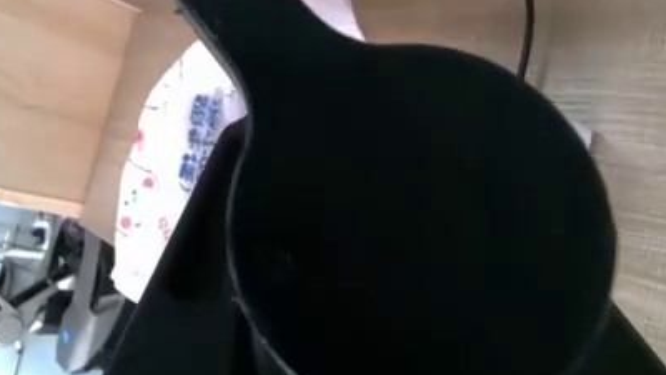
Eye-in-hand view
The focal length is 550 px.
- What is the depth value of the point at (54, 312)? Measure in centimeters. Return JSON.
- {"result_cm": 185.3}
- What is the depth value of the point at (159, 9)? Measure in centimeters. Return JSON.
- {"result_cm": 74.9}
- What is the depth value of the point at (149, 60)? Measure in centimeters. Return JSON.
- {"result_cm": 73.2}
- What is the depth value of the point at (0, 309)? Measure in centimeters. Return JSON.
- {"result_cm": 164.4}
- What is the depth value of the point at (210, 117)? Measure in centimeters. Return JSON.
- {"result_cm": 55.2}
